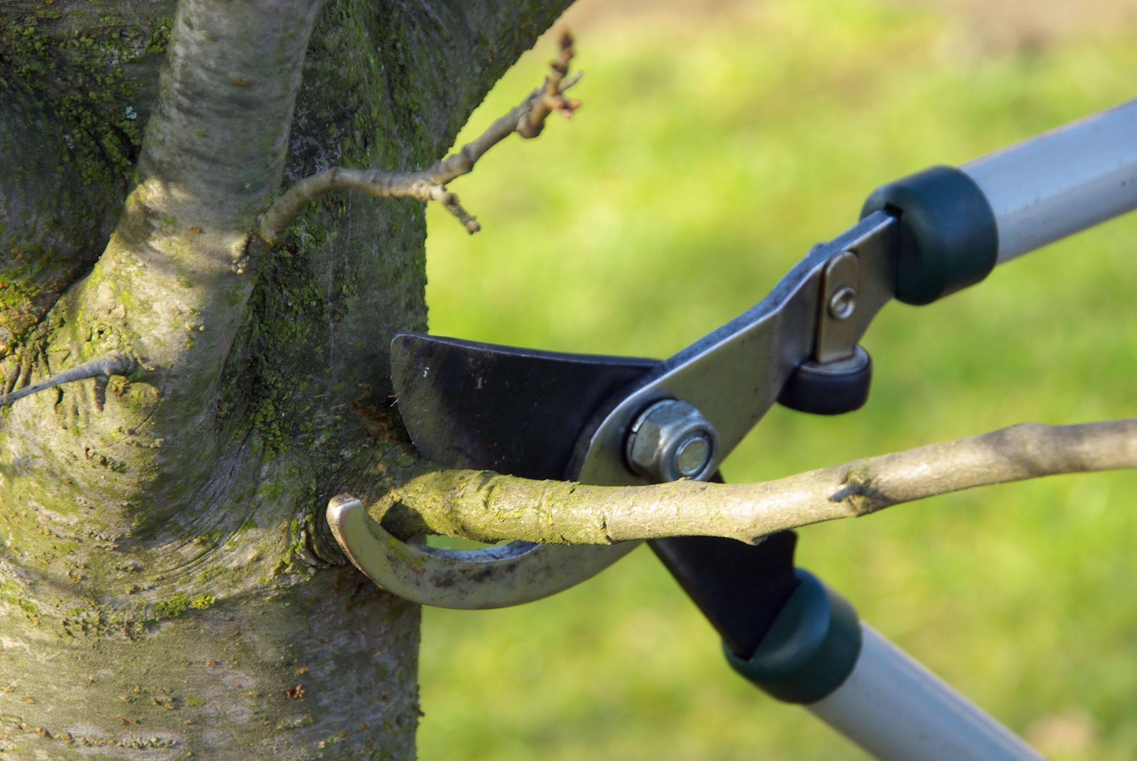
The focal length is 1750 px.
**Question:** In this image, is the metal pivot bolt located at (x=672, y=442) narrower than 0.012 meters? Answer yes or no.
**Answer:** no

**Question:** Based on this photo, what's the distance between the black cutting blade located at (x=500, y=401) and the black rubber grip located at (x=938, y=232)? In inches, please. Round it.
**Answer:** 6 inches

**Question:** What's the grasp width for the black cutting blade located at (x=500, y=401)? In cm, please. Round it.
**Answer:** 3 centimeters

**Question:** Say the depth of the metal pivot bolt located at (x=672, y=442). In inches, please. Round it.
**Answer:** 18 inches

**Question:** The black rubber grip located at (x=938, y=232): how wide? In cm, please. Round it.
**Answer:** 4 centimeters

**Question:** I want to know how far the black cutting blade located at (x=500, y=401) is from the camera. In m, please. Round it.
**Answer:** 0.46 meters

